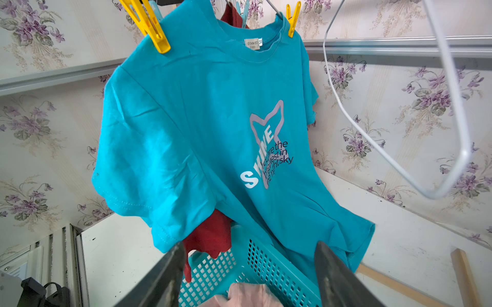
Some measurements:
State whether the yellow clothespin near (149, 26) appears left or right of the gripper. Tell me briefly.
Looks like left.
Move the end effector until it points at the teal basket near (253, 263) — how far in each direction, sideways and vertical? Reply in plain English.
0.011 m to the right and 0.283 m down to line up with the teal basket near (253, 263).
how far up or down should you move the gripper, in its own frame, to line up on the yellow clothespin near (149, 26)? Tell me briefly.
0.114 m up relative to the gripper axis.
How far apart are the jaw tips and the turquoise t-shirt near (204, 145)? Tell me briefly.
Something like 0.160 m.
